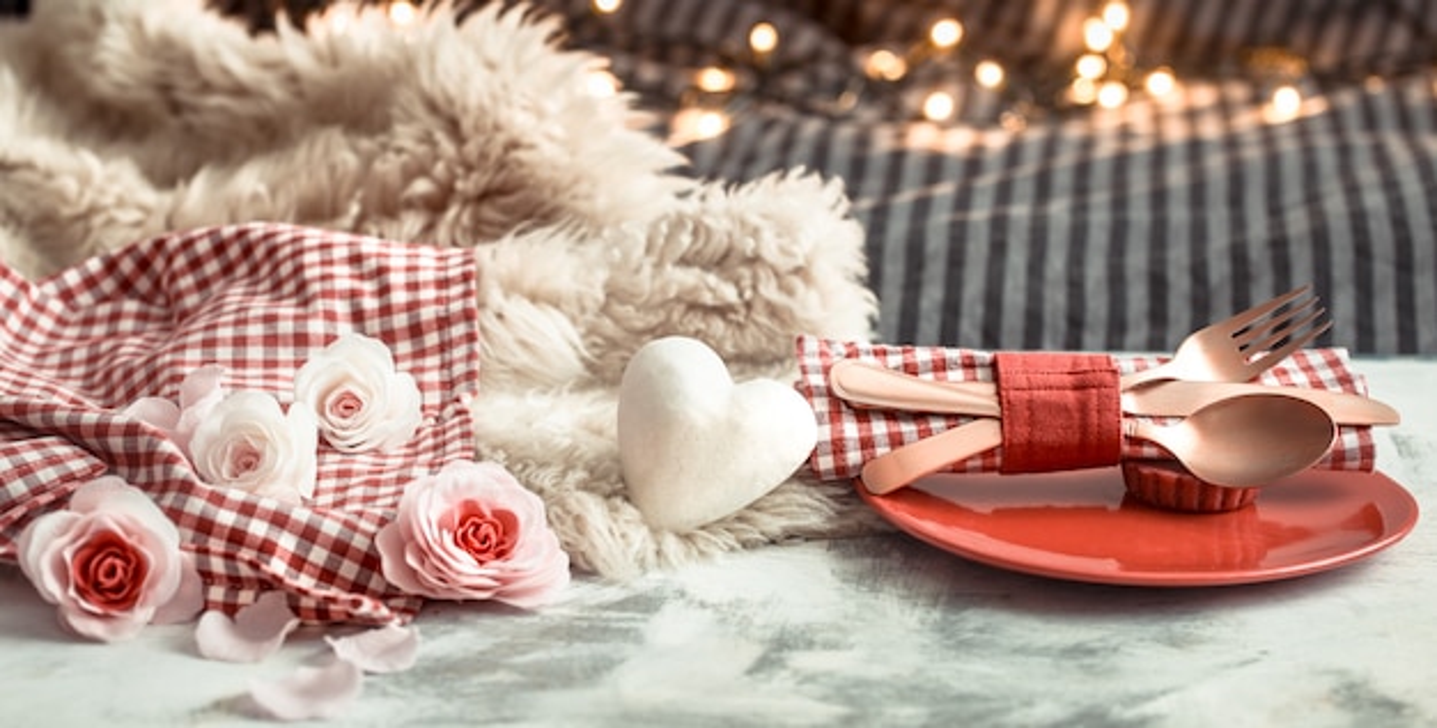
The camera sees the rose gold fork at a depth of 109 centimetres.
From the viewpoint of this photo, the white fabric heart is 103 centimetres away.
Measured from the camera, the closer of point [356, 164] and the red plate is the red plate.
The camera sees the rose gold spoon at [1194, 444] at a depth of 104 centimetres.
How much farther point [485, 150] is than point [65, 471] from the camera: 30 centimetres.
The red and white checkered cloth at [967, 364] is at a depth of 108 centimetres.
